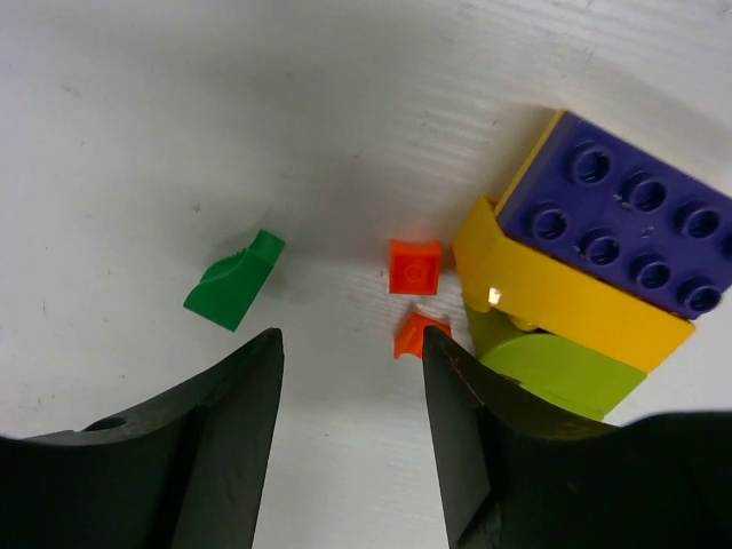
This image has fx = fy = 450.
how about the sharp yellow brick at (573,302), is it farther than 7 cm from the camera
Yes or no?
Yes.
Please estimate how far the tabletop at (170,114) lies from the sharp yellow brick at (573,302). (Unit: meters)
Around 0.125 m.
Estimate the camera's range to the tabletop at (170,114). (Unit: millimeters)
Around 130 mm.
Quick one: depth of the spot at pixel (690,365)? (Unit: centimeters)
Around 16.8 cm.
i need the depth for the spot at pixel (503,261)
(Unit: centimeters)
Around 11.6 cm.
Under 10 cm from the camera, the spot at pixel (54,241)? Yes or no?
No.
